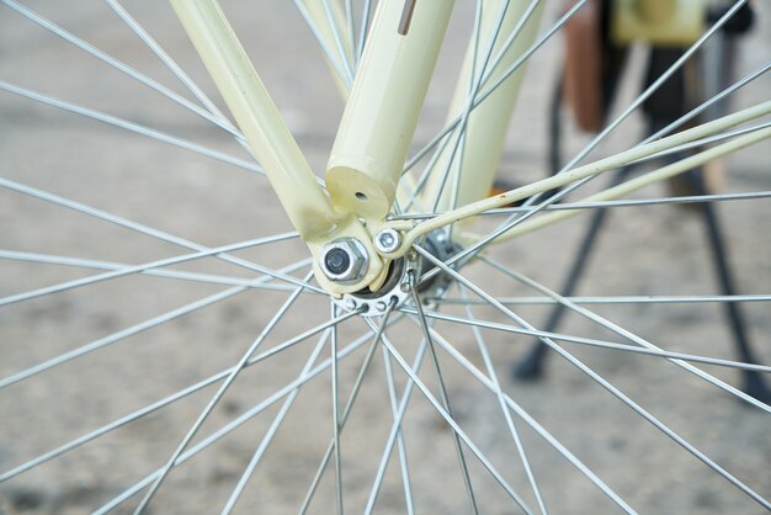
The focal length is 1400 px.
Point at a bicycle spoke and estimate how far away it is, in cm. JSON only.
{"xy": [591, 341], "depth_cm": 51.4}
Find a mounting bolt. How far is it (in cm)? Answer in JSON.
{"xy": [344, 260], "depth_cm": 51.9}
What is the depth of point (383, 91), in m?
0.507
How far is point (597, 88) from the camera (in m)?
0.745
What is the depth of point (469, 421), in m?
0.759
